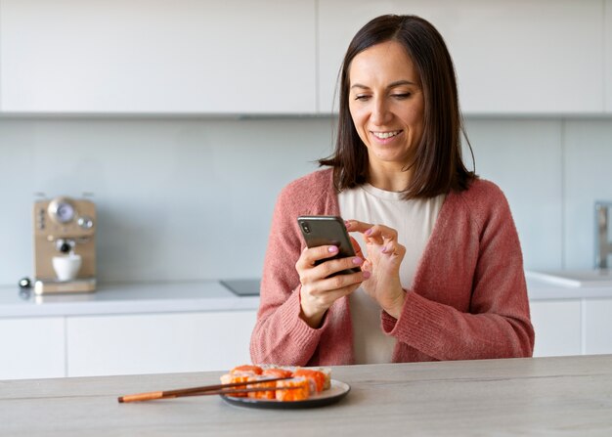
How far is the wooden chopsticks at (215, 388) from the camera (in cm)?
117.0
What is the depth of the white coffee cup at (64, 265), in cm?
276.2
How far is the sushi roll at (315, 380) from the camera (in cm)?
118.0
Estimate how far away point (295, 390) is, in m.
1.149
